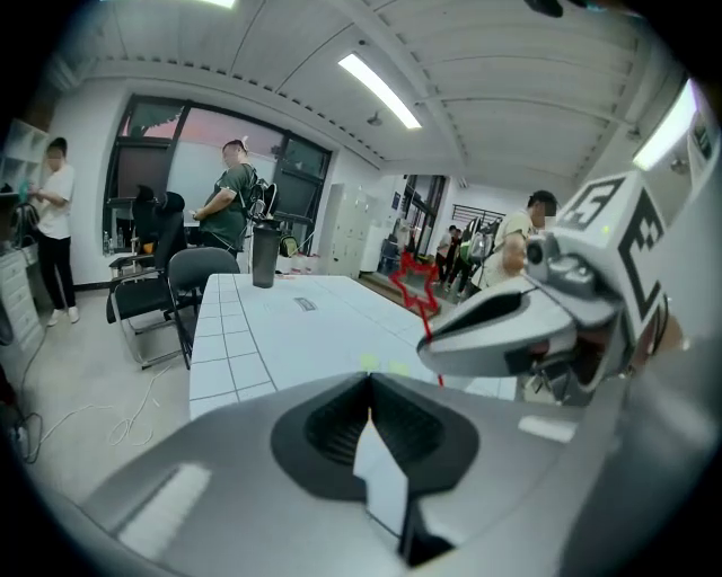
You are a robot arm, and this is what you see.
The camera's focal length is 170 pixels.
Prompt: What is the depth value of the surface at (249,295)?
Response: 0.43 meters

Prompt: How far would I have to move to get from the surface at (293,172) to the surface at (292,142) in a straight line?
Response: 0.56 meters

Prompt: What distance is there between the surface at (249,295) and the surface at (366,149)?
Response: 3.86 meters

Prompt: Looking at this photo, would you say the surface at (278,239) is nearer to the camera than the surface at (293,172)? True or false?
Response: true

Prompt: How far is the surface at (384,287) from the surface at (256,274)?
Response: 2.93 meters

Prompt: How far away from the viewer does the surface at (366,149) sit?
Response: 2.95 meters

